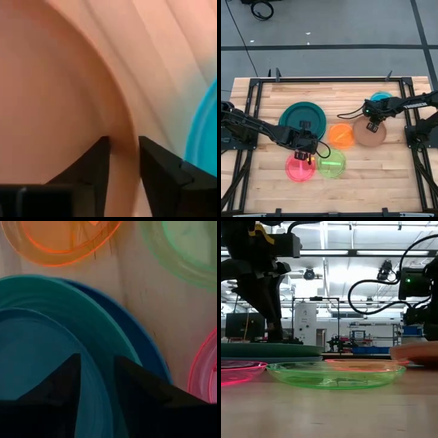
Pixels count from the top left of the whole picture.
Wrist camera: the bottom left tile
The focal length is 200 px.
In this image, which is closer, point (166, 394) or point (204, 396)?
point (166, 394)

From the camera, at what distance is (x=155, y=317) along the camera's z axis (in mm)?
184

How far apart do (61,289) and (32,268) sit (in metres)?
0.080

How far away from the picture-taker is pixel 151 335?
186mm

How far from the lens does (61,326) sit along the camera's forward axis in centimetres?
17.1

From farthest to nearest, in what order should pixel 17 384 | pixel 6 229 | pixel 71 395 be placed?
pixel 6 229 → pixel 17 384 → pixel 71 395

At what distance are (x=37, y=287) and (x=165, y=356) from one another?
133 mm

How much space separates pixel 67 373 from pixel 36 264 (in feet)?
0.583

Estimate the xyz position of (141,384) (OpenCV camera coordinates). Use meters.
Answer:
(0.012, 0.020, 0.073)

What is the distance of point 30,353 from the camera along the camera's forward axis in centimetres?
18.8

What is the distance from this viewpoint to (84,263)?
0.655ft

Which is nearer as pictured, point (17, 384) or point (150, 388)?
point (150, 388)

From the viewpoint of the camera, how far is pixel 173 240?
17.8cm

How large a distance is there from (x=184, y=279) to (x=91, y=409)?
0.452ft

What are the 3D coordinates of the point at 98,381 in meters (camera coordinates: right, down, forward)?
(-0.009, 0.044, 0.165)

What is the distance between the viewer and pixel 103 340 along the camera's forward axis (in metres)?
0.157

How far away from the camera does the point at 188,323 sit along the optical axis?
177 mm
